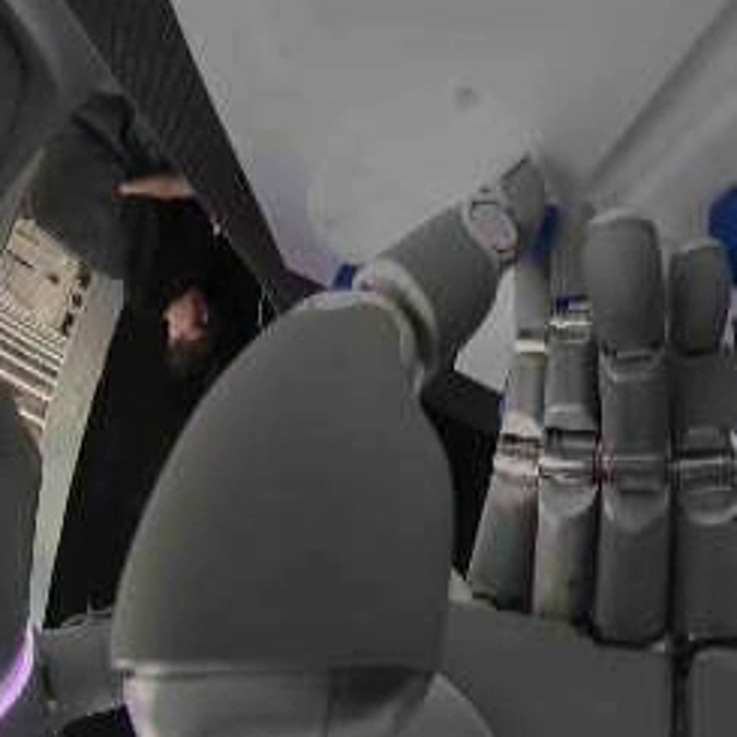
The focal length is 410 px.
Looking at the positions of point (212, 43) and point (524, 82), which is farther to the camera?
point (212, 43)

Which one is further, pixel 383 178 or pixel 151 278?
pixel 151 278

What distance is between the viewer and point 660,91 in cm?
7.3

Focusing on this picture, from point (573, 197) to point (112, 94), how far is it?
1192 mm

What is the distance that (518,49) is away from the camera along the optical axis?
8.1cm

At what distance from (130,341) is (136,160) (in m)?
0.484

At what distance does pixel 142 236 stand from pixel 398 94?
4.181ft

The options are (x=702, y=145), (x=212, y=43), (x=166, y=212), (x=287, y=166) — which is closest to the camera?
(x=702, y=145)

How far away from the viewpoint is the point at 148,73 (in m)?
0.182

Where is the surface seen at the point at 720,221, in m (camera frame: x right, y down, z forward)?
(0.086, -0.031, 0.073)

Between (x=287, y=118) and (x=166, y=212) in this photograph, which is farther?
(x=166, y=212)

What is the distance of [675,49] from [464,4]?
0.157ft

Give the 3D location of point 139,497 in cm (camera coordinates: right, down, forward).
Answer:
(-72.5, 31.4, 116.5)

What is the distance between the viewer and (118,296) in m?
1.450

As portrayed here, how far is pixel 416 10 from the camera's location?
0.086 m

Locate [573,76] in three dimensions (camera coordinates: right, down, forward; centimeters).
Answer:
(4.6, -5.6, 7.8)

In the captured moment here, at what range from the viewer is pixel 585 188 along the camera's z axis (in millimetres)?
106

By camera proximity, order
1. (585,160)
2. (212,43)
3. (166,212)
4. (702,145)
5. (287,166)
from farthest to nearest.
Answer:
1. (166,212)
2. (287,166)
3. (212,43)
4. (585,160)
5. (702,145)

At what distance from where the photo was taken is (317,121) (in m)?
0.149

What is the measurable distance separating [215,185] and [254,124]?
0.413 feet

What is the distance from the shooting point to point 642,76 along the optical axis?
66mm

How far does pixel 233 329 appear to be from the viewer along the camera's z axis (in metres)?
1.381

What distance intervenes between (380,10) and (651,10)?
0.066m
